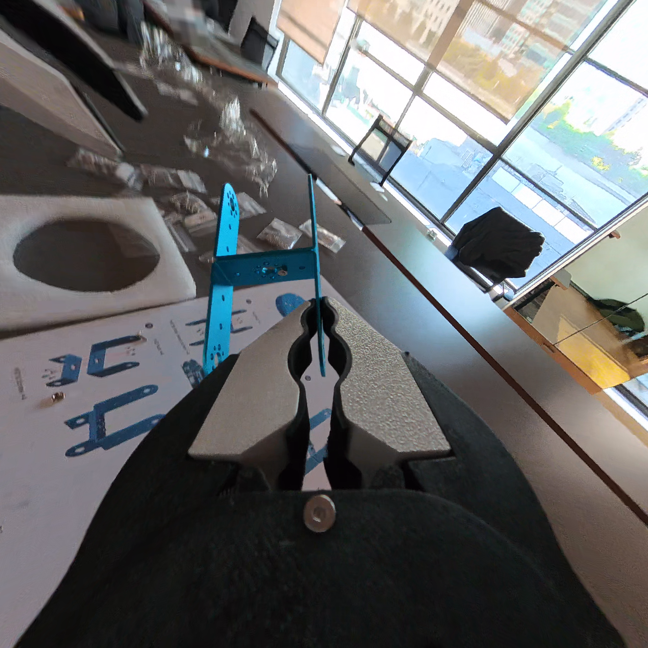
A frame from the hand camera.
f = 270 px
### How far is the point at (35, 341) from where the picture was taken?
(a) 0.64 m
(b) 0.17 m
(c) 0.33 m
b

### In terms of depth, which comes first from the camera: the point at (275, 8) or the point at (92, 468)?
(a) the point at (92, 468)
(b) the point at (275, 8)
a

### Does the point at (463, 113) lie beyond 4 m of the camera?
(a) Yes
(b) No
b

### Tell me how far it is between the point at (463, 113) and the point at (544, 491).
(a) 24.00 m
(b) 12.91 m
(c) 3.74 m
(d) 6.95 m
c

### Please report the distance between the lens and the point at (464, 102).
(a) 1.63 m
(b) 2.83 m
b

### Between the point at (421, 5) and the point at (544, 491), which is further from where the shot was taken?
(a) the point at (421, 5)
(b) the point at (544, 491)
a

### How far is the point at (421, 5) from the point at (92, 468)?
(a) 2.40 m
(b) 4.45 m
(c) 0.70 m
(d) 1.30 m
b

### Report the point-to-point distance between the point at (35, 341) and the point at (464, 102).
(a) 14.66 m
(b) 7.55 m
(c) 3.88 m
c

